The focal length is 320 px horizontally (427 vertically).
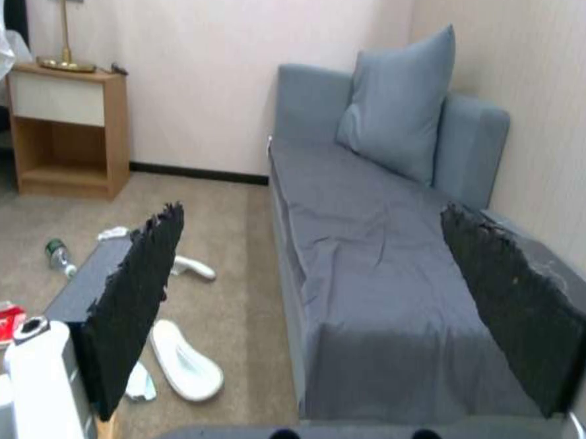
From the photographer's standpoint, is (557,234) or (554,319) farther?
(557,234)

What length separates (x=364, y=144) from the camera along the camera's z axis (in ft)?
4.94

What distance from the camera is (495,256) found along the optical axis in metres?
0.10

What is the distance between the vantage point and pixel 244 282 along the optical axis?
118.1 cm

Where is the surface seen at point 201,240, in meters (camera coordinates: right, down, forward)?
(-0.386, 0.067, 1.353)

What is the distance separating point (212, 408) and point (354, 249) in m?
0.44

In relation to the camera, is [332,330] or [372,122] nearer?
[332,330]

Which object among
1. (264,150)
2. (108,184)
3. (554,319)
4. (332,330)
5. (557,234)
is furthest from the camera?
(264,150)

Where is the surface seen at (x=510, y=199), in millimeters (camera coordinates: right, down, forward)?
(750, -53, 1103)

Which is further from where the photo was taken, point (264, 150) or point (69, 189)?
point (264, 150)

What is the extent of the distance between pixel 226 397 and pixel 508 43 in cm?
127.9

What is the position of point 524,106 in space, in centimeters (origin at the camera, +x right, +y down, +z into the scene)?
(76.8, -28.1, 105.6)

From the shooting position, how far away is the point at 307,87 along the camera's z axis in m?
1.72

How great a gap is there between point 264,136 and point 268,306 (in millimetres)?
1011

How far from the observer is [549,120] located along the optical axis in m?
0.96

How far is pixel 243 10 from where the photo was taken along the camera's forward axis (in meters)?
1.70

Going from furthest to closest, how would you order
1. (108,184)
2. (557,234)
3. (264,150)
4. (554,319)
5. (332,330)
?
(264,150) → (108,184) → (557,234) → (332,330) → (554,319)

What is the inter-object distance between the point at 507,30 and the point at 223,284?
122.6 centimetres

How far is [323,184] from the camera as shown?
1096 mm

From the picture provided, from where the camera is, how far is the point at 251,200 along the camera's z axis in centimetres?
177.8

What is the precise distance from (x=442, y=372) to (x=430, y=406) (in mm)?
64

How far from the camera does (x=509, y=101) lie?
1.12 meters

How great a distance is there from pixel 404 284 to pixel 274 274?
670 mm
